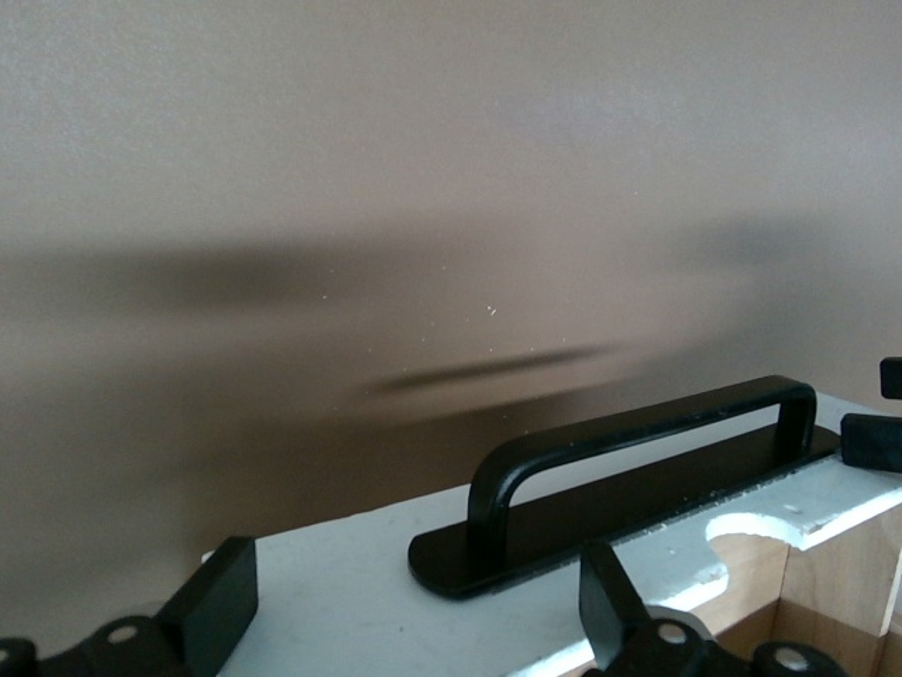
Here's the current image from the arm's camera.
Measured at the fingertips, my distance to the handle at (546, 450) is 49 mm.
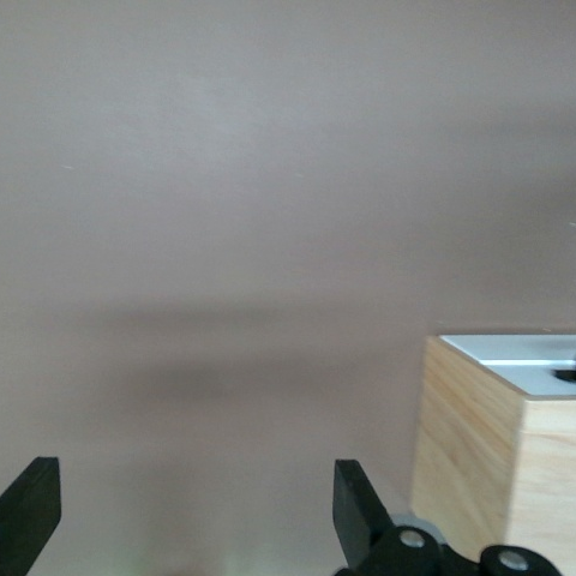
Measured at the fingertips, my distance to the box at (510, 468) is 382 mm.
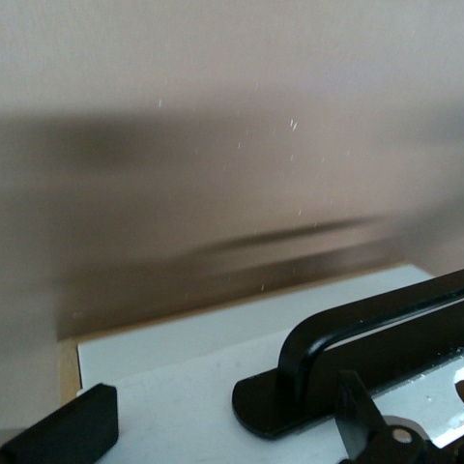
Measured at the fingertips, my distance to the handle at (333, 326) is 52 mm.
